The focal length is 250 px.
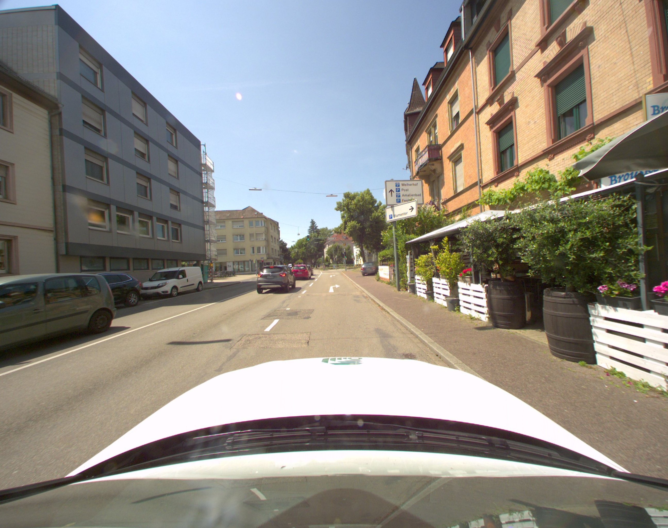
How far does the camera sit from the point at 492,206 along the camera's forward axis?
10798mm

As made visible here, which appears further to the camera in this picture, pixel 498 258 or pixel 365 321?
pixel 365 321

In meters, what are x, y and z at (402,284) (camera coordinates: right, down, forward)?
(3.19, 1.08, 12.51)

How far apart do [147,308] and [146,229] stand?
13.9 meters

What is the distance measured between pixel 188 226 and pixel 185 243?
178cm

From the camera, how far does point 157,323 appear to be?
723 centimetres

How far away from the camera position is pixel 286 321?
6806 mm

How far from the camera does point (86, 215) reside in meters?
13.2

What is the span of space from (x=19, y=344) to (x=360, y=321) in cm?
690

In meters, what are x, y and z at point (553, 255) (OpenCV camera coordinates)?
(2.93, -0.09, 3.42)

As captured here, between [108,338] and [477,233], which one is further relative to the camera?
[108,338]

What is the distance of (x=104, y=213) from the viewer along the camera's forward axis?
1461 centimetres

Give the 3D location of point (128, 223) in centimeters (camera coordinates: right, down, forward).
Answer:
(-1379, -250, 1638)

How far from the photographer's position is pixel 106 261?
1485 centimetres

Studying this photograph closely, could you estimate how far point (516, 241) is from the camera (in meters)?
3.81

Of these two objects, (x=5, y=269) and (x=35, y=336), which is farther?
(x=5, y=269)

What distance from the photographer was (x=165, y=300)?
45.1ft

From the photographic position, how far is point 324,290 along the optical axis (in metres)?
14.6

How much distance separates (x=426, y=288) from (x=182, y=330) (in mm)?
7667

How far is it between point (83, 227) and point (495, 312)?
60.6ft

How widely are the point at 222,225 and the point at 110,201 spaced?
1624 inches

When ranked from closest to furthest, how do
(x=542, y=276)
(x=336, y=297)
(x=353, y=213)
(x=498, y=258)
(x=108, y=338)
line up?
(x=542, y=276) < (x=498, y=258) < (x=108, y=338) < (x=336, y=297) < (x=353, y=213)

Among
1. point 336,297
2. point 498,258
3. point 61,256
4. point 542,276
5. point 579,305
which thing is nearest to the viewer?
point 579,305
